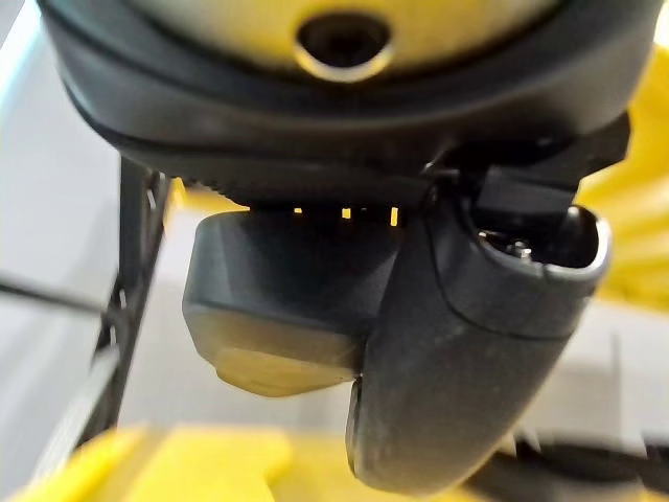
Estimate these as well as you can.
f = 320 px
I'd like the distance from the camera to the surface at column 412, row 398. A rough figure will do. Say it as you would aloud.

Seven centimetres

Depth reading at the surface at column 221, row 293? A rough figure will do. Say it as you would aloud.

Nine centimetres

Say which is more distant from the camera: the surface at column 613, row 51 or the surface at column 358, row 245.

The surface at column 358, row 245

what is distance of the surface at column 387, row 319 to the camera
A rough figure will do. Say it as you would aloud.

Eight centimetres

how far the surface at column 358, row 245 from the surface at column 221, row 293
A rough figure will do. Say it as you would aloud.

Four centimetres

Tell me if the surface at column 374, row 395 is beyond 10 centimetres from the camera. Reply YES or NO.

NO

